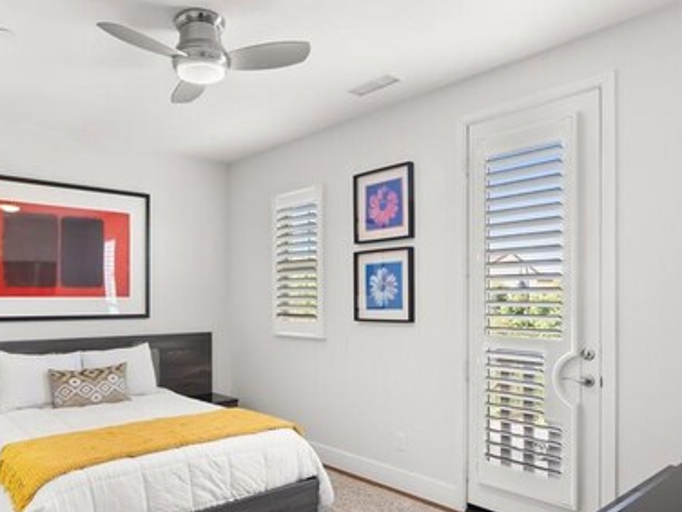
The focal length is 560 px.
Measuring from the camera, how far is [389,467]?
12.9ft

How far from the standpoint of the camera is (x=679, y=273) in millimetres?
2802

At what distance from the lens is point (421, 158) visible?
391 cm

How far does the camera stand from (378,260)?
4.08 meters

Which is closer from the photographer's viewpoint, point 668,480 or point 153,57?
point 668,480

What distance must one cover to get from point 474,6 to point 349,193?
1.79 metres

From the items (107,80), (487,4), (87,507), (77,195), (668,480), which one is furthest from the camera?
(77,195)

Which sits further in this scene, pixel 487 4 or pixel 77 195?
pixel 77 195

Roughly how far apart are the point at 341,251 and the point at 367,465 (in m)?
1.61

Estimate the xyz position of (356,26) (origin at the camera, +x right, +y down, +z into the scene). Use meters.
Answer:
(0.06, -1.12, 2.90)

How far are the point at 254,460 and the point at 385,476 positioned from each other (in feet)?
4.37

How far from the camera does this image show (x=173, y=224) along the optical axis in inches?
200

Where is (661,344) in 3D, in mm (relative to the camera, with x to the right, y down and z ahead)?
(1482, 426, 2832)

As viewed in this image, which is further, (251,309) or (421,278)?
(251,309)

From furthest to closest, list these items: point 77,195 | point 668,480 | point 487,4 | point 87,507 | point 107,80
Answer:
point 77,195, point 107,80, point 487,4, point 87,507, point 668,480

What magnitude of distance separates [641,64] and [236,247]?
351 centimetres

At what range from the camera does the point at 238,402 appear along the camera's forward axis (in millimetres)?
5061

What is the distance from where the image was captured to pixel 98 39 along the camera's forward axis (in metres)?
2.84

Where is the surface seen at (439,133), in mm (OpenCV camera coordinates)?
(610, -773, 3808)

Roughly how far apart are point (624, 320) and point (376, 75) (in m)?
1.93

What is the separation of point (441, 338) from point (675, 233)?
1.38m

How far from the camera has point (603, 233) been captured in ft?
9.96

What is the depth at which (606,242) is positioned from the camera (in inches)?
119
